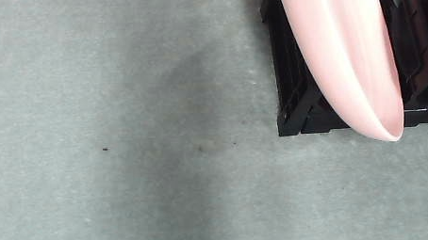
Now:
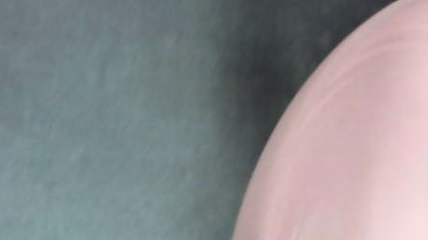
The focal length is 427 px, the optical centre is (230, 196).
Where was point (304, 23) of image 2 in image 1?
out of view
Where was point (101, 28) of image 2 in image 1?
out of view
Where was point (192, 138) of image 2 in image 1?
[118, 22]
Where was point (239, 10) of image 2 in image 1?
out of view
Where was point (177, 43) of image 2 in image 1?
out of view
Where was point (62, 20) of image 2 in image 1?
out of view
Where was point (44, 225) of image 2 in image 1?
out of view
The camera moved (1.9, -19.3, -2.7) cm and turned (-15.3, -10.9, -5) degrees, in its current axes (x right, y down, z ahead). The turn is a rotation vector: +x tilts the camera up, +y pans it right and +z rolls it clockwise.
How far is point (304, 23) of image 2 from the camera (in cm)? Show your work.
Match in image 1: out of view, so can't triangulate
Estimated depth ~ 33.6 cm
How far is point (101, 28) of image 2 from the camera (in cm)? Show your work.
Match in image 1: out of view, so can't triangulate
Estimated depth ~ 34.5 cm
